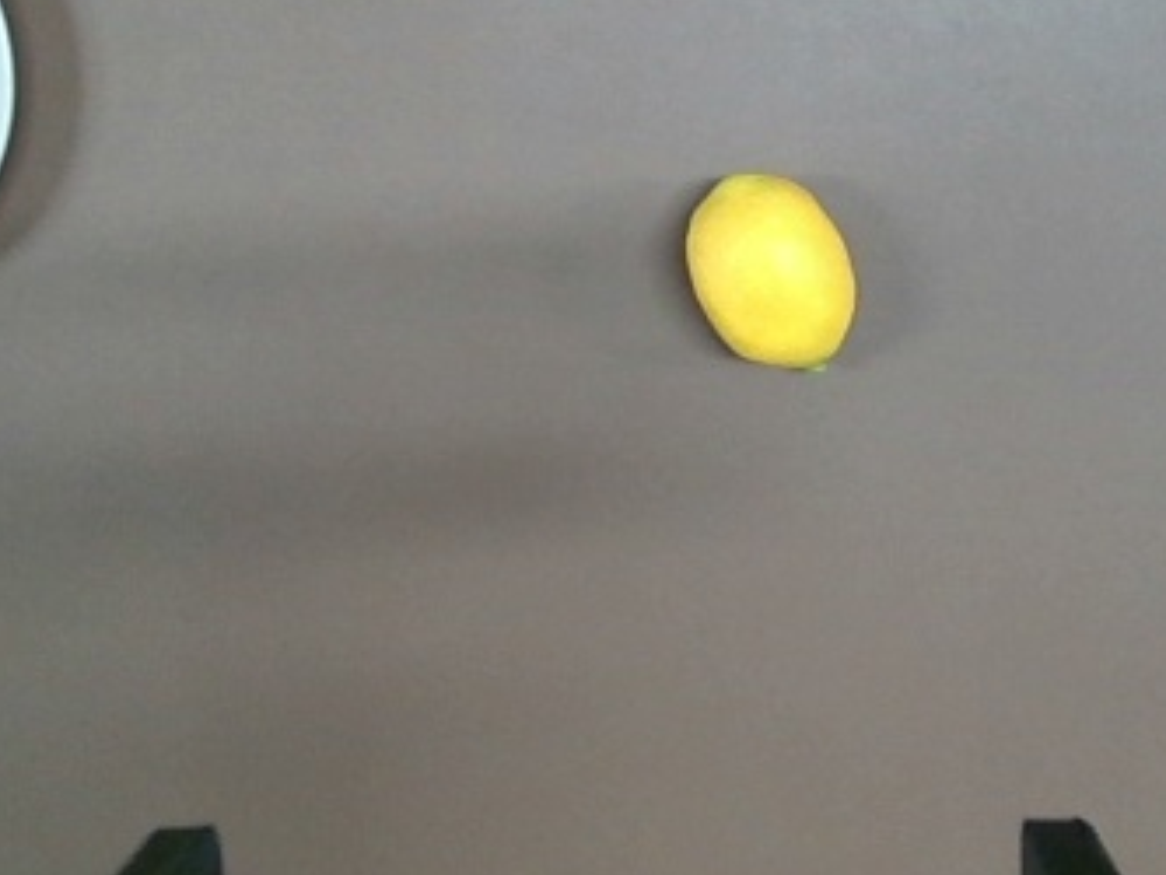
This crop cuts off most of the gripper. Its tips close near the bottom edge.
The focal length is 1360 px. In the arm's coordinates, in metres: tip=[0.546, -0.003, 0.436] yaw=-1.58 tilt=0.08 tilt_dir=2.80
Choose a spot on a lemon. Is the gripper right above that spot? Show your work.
Lemon: pixel (765, 253)
Spot straight below the gripper: (705, 303)
Error right in the image ≈ 0.025 m
Error up in the image ≈ 0.022 m
Image right, in the arm's axes = (cos(yaw), sin(yaw)) = (cos(-1.58), sin(-1.58)) = (-0.009, -1.000)
Image up, in the arm's axes = (-sin(yaw), cos(yaw)) = (1.000, -0.009)
Move = error right * image right + error up * image up = 0.025 * (-0.009, -1.000) + 0.022 * (1.000, -0.009) = (0.022, -0.025) m
Target = tip + move = (0.546, -0.003) + (0.022, -0.025) = (0.568, -0.028) m
Distance to move = sqrt(0.022^2 + (-0.025)^2) = 0.033 m
Lined up (within 0.02 m)? 0.033 >= 0.02, so no
